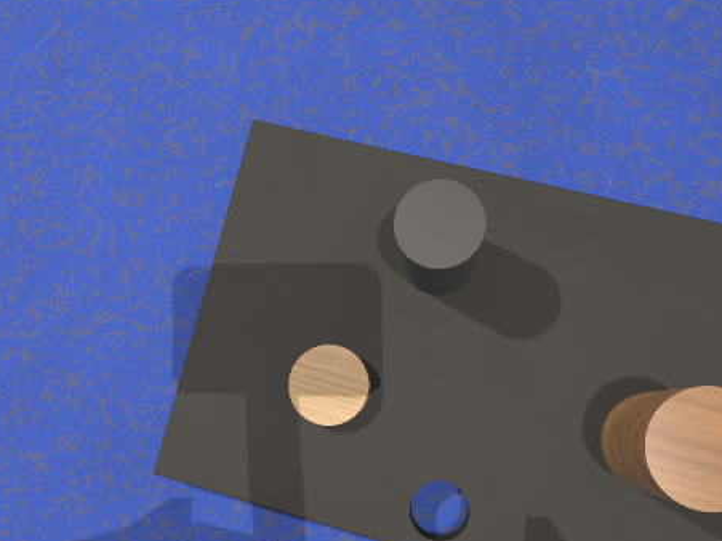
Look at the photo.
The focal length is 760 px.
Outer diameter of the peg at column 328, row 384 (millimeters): 28
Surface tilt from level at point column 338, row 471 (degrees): 0
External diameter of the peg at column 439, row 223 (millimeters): 27
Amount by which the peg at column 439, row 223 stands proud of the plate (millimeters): 48
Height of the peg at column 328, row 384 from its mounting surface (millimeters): 8
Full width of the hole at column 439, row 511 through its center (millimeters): 21
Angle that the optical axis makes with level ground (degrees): 78
